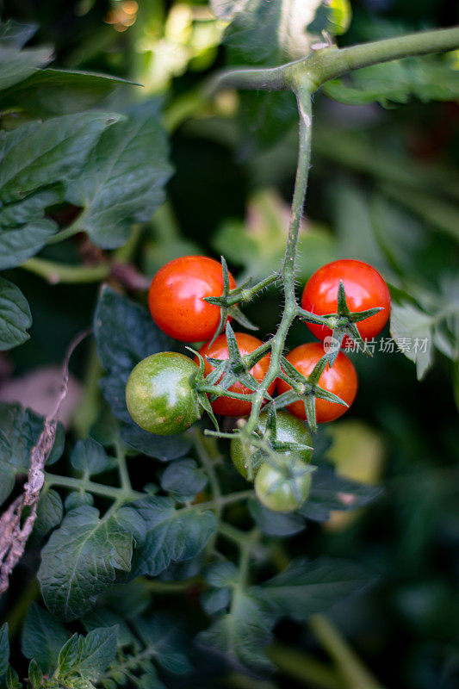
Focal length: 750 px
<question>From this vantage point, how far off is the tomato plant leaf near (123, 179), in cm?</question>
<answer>About 26.4 centimeters.</answer>
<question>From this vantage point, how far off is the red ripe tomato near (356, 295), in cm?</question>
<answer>About 22.8 centimeters.</answer>
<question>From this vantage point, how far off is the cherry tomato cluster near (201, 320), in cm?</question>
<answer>About 23.3 centimeters.</answer>
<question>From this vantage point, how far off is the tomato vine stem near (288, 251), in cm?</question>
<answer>About 22.7 centimeters.</answer>
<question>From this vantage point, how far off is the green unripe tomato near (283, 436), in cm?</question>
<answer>About 21.6 centimeters.</answer>
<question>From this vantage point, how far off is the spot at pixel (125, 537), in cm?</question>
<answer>About 22.2 centimeters.</answer>
